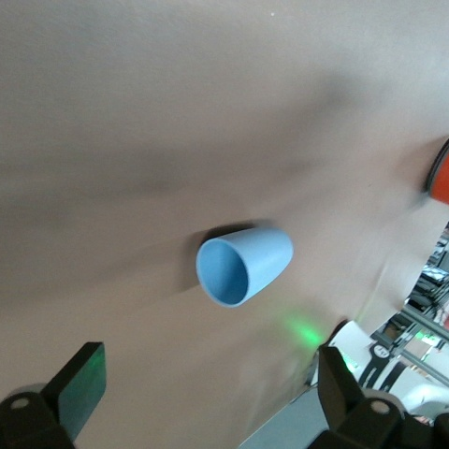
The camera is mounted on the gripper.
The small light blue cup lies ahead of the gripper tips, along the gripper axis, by 261 mm.
